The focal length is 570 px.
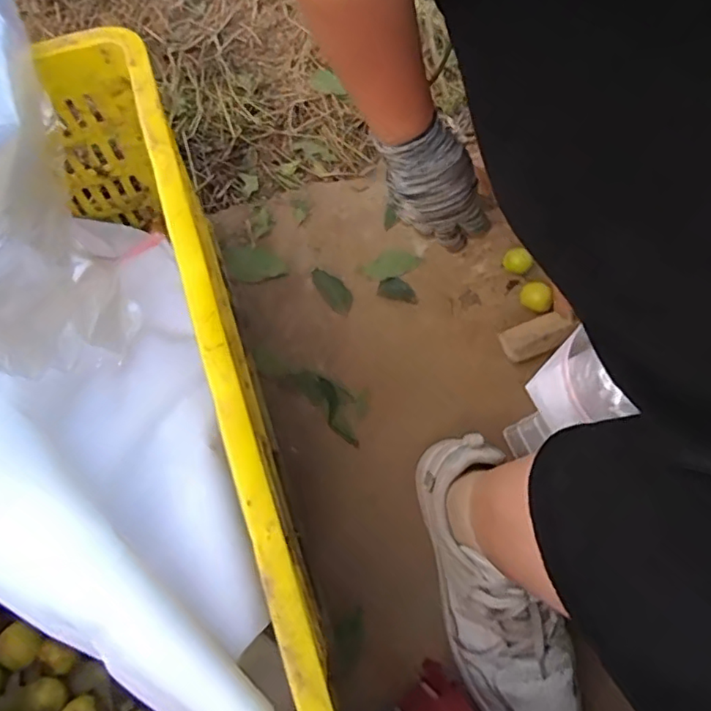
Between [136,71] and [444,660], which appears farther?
[444,660]

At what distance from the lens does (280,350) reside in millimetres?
623

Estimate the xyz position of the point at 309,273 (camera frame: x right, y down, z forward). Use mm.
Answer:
(-53, -97, 658)

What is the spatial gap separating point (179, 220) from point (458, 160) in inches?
10.44

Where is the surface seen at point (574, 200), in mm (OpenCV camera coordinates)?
(131, -93, 335)

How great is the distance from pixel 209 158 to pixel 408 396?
41.6cm

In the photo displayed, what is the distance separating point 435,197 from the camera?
0.512 metres

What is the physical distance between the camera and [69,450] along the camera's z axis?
0.427 meters

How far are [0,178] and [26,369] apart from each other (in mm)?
137

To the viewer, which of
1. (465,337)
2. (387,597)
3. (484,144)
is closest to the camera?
(484,144)

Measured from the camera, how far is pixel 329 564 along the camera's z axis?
1.870 feet

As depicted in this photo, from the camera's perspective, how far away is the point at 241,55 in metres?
0.769

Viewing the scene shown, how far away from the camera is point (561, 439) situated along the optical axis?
0.355m

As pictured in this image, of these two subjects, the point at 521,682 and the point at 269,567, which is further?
the point at 521,682

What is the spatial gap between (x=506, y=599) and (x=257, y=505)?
23.9cm

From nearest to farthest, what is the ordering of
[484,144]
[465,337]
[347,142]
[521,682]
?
[484,144] → [521,682] → [465,337] → [347,142]

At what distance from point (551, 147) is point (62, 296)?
38.7 centimetres

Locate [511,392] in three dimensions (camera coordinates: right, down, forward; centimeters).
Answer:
(16.9, 3.8, 63.0)

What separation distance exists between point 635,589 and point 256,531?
180 millimetres

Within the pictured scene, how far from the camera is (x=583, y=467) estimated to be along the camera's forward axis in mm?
302

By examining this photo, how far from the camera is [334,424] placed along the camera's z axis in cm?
60.7

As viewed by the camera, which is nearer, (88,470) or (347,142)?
(88,470)

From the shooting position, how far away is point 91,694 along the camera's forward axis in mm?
512
